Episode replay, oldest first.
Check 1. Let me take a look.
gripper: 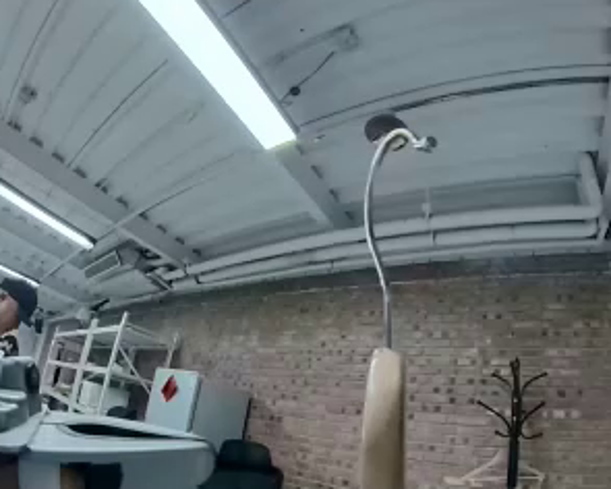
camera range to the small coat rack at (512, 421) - 1.06m
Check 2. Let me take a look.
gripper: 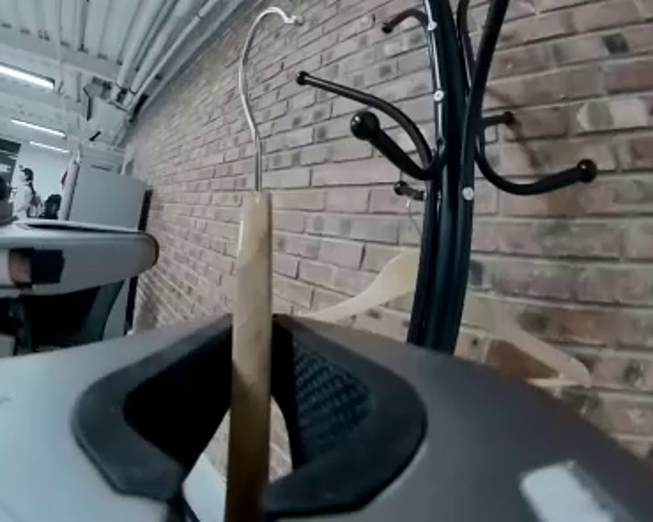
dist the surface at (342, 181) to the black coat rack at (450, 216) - 0.37m
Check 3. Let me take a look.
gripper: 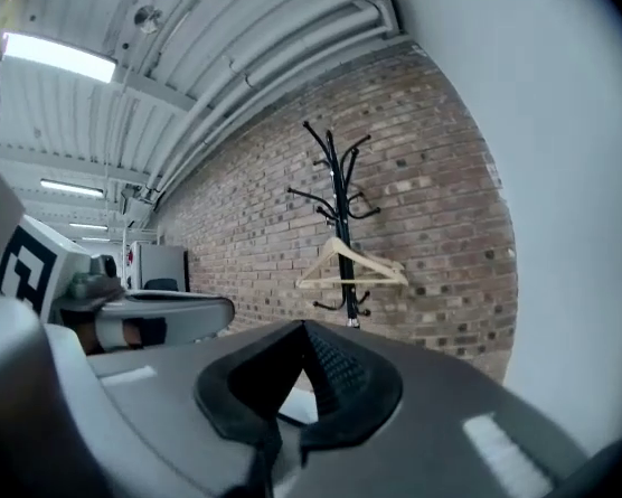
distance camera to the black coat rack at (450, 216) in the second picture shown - 0.24m
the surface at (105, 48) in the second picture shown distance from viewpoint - 1.50m
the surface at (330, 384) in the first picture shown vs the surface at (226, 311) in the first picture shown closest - The surface at (330, 384) in the first picture shown
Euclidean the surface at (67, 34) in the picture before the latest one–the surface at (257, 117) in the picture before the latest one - 2.69m
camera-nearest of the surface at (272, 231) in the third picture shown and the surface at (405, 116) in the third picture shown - The surface at (405, 116) in the third picture shown
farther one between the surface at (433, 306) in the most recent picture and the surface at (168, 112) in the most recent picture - The surface at (168, 112) in the most recent picture
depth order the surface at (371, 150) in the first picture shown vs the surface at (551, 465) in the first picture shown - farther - The surface at (371, 150) in the first picture shown
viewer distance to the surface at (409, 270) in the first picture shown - 2.13m
